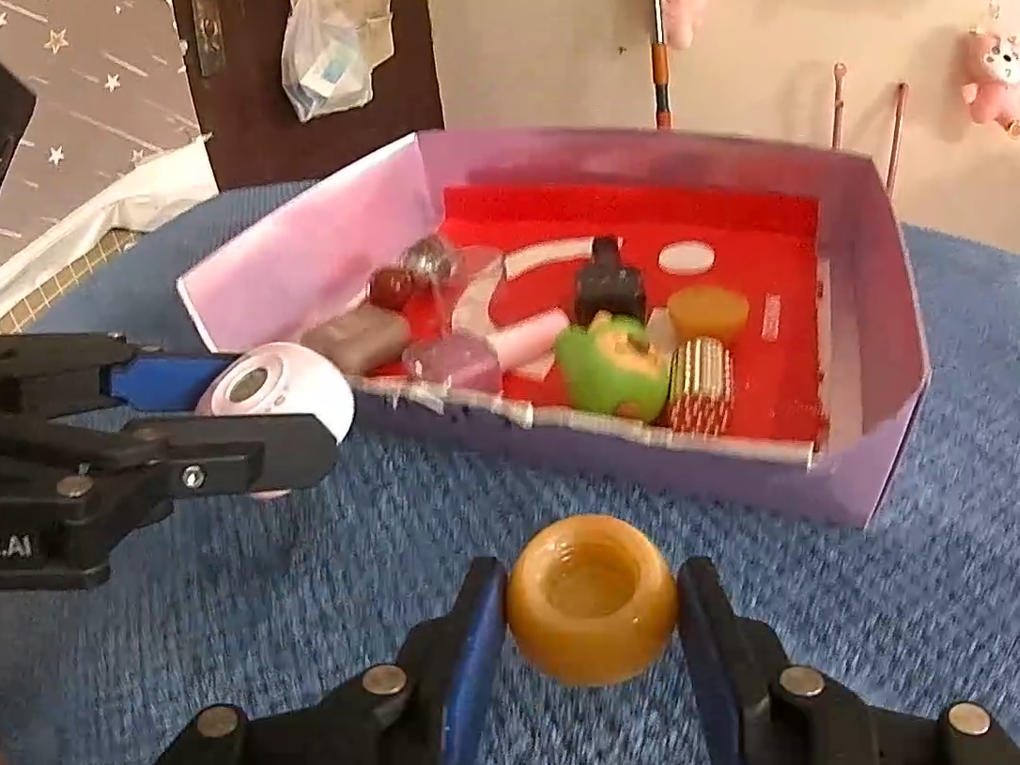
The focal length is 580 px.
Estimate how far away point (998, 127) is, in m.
0.968
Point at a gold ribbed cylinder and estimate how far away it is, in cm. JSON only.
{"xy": [702, 381], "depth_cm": 21.0}
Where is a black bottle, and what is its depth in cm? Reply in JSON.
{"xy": [608, 287], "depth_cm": 27.4}
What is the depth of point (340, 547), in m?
0.194
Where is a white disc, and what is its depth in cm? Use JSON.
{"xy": [687, 259], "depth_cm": 32.4}
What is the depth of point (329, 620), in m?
0.172
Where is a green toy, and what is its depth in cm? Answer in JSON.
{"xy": [610, 361], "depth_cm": 20.8}
